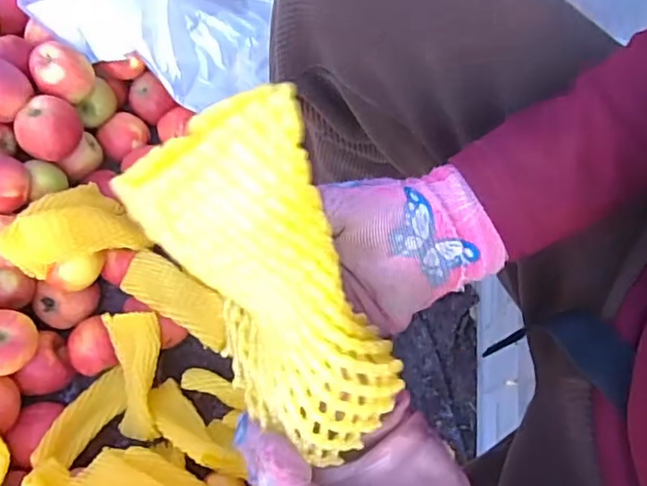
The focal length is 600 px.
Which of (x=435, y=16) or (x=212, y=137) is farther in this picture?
(x=435, y=16)

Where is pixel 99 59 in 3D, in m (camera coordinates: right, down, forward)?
(-0.289, -0.237, 0.785)

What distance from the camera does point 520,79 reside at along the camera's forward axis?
360 millimetres

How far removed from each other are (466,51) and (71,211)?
0.491m

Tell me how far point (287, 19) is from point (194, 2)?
43.6 centimetres

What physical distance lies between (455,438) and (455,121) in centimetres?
45.8

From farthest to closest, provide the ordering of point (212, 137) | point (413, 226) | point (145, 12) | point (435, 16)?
point (145, 12) → point (435, 16) → point (413, 226) → point (212, 137)

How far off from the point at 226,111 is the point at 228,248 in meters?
0.044

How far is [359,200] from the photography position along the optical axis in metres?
0.294

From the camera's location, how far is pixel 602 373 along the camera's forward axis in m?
0.313

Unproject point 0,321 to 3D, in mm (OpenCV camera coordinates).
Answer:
(-347, 84, 653)

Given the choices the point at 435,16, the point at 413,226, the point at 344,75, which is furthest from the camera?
the point at 344,75

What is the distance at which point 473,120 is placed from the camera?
0.373 m

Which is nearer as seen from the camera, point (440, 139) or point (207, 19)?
point (440, 139)

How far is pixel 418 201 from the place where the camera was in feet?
0.989

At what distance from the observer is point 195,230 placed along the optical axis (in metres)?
0.186

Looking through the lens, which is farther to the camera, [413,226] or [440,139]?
[440,139]

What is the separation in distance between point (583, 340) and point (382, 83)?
0.199 m

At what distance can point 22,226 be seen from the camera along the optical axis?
65.2 cm

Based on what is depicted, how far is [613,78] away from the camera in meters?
0.310

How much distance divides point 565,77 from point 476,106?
0.179 ft

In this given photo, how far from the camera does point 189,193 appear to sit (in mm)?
176

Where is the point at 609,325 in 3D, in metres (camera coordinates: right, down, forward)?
(0.157, 0.045, 0.326)
